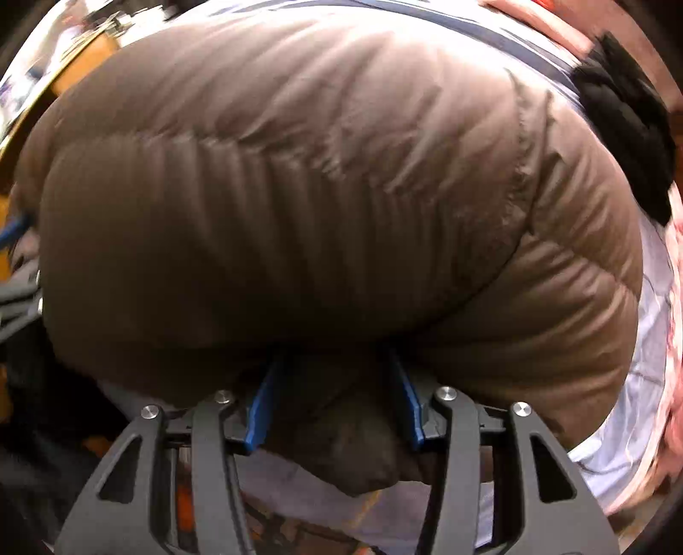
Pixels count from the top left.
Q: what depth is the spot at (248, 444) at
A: Roughly 5.8 cm
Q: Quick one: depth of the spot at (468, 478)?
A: Roughly 4.3 cm
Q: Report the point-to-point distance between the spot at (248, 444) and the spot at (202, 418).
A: Roughly 1.5 cm
